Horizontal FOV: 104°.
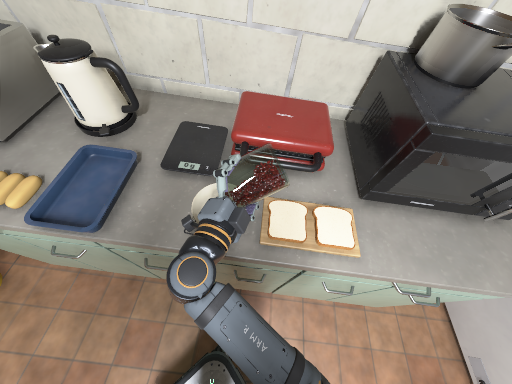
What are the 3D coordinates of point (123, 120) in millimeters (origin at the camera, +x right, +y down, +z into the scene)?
(-441, -238, 661)

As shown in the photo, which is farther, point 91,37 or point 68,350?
point 68,350

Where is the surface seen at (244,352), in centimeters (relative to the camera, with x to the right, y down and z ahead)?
(-1.4, 20.0, 24.7)

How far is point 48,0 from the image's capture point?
59.4 centimetres

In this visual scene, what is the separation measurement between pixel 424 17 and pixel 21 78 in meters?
1.182

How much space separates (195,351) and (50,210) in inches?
40.09

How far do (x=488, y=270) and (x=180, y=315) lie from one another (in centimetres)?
133.1

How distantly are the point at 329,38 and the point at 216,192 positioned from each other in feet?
1.878

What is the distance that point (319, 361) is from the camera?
110.4 cm

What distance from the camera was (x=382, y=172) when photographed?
1.685ft

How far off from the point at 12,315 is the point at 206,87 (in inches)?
63.01

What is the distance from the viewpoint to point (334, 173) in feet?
2.162

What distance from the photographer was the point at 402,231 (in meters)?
0.566

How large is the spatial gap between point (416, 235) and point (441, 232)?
0.084 m

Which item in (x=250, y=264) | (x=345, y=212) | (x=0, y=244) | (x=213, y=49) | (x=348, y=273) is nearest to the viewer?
(x=348, y=273)

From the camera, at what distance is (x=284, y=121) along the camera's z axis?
591mm

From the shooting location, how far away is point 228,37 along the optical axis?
0.624 m

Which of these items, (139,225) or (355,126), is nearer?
(139,225)

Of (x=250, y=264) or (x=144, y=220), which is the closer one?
(x=144, y=220)

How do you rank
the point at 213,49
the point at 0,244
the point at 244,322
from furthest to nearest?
the point at 0,244 > the point at 213,49 > the point at 244,322

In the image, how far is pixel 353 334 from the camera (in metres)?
1.186

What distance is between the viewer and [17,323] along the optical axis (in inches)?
42.12

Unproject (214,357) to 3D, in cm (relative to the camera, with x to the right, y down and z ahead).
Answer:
(-18.4, 73.4, 88.2)
